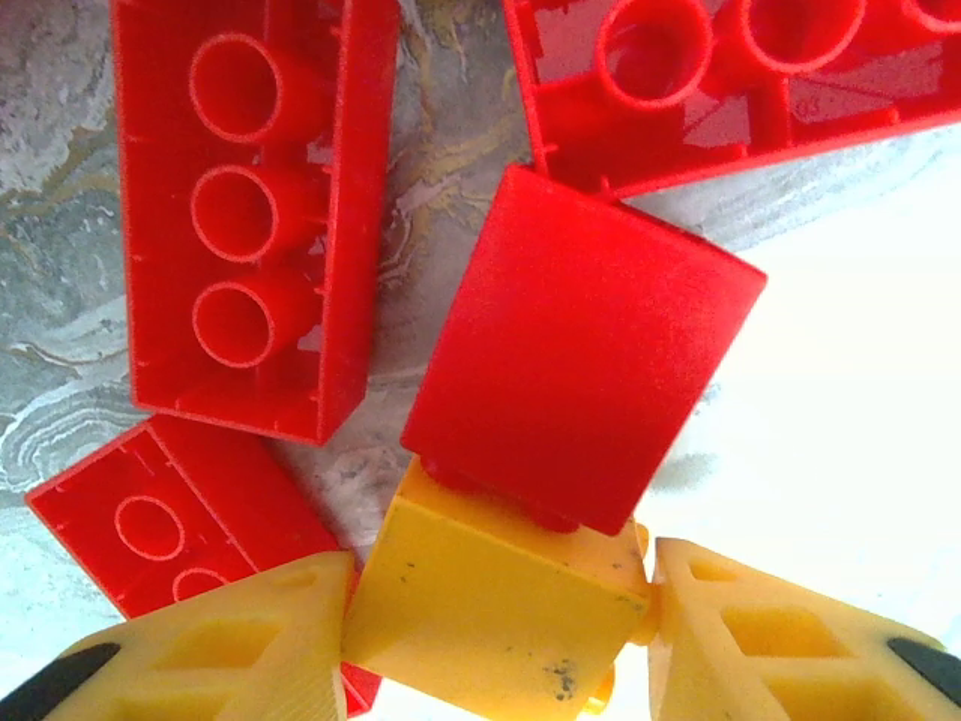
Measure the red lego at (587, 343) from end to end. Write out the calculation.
True span: about 3.9 cm
Edge pixels: (524, 503), (640, 213)
Apparent span = sqrt((640 - 524)^2 + (503 - 213)^2) = 312 px
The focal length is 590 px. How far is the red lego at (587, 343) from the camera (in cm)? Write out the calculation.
Depth = focal length * true span / apparent span = 590 * 3.9 / 312 = 7.4 cm
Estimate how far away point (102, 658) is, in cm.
6.1
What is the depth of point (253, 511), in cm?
10.2
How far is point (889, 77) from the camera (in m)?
0.079
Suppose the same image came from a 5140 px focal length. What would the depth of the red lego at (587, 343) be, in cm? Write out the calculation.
Depth = focal length * true span / apparent span = 5140 * 3.9 / 312 = 64.2 cm
